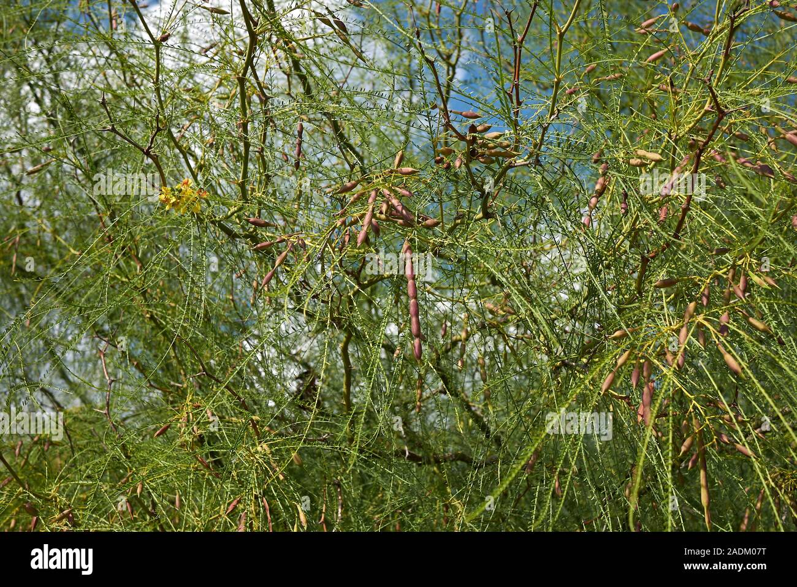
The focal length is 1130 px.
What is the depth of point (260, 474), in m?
1.125
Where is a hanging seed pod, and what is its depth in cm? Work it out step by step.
Pixel: (413, 301)
Opposite edges: (406, 241), (419, 360)
Span in pixels = √((419 - 406)² + (360 - 241)²) = 120 px
Physical span ≈ 9.5 cm
Distance = focal length · physical span / span in pixels = 1130 · 9.5 / 120 = 89.5 cm
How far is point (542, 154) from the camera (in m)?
0.966
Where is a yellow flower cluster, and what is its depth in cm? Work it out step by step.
Pixel: (183, 196)
Opposite edges: (160, 196), (206, 196)
Span in pixels = 206 - 160 = 46 px
Physical span ≈ 4.3 cm
Distance = focal length · physical span / span in pixels = 1130 · 4.3 / 46 = 105.6 cm
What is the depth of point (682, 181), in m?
0.943
